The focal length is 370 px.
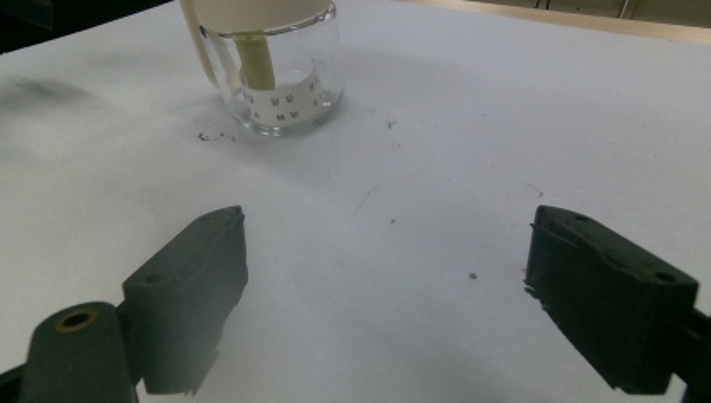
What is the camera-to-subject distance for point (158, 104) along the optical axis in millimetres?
297

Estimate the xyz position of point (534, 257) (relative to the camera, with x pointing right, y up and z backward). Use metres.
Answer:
(0.046, -0.015, -0.094)

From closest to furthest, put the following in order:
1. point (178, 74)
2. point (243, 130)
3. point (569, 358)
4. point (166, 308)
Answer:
point (166, 308) < point (569, 358) < point (243, 130) < point (178, 74)

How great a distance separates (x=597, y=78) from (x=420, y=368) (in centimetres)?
25.5

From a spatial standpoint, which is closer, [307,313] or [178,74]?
[307,313]

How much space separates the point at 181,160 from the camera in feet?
0.774

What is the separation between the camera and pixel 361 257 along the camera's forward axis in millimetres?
167

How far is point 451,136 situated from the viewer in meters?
0.229

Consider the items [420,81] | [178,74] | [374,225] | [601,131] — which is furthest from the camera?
[178,74]

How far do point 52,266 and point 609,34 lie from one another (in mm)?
438

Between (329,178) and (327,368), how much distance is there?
4.22 inches

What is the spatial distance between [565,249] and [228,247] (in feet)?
0.253

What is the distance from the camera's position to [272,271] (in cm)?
16.6

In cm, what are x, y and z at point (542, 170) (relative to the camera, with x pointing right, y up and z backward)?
(10.3, 1.7, -19.9)

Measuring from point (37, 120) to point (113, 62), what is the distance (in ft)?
0.361

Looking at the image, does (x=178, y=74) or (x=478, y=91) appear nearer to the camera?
(x=478, y=91)

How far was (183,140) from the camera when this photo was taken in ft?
0.833

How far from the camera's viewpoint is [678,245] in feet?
0.517

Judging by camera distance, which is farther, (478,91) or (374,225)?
(478,91)

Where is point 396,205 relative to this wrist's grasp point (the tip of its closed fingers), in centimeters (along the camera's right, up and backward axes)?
(1.3, 0.4, -7.8)

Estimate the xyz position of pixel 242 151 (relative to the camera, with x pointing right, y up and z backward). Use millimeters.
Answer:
(-73, 32, -237)

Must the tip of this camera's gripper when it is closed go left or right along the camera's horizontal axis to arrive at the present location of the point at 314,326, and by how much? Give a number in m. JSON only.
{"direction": "left", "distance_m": 0.025}

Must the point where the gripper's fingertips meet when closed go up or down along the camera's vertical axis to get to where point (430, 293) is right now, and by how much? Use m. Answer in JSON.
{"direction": "down", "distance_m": 0.032}

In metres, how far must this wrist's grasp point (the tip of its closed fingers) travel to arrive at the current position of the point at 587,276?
0.055

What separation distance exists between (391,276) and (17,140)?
0.304m

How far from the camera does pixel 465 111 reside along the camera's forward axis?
24.8 cm

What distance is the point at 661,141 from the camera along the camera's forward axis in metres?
0.209
